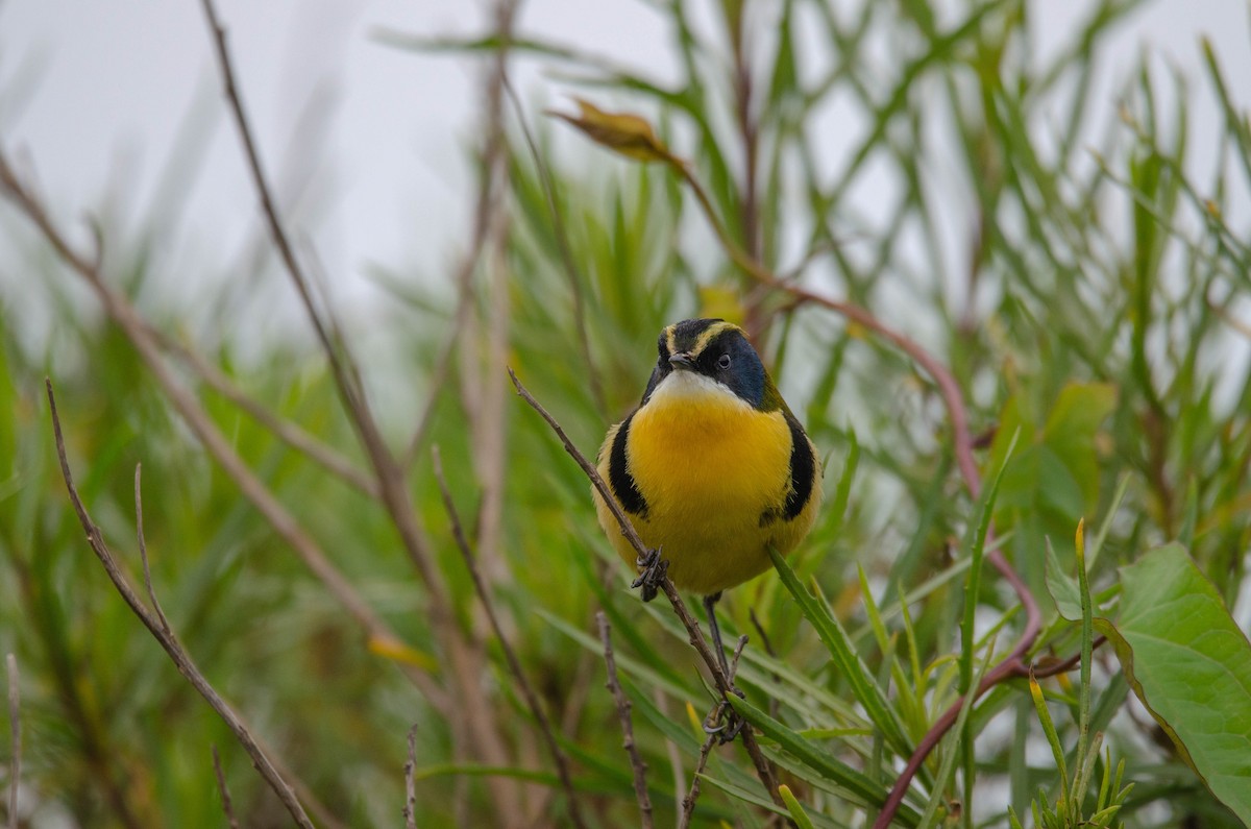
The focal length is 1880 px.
Input: What's the narrow green leaf seen at column 844, row 658's width? I need it in cm.
Output: 0.5
Input: How wide does the hand have to open to take the thin brown branch seen at column 662, row 586? I need it in cm.
Output: 0.2
Input: How far does the narrow green leaf seen at column 844, row 658 lie from the point of view of this shot? I need it in cm.
Output: 37.6
Input: How far away does the thin brown branch seen at column 662, row 586 sit from the point where this was shot? I need it in cm.
Output: 38.1
